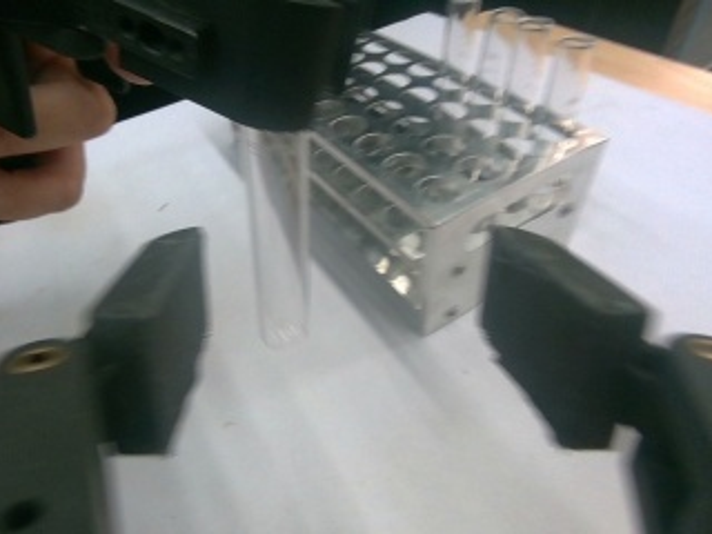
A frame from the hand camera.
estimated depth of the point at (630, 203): 12.1 in
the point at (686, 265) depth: 10.7 in
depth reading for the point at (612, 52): 19.5 in
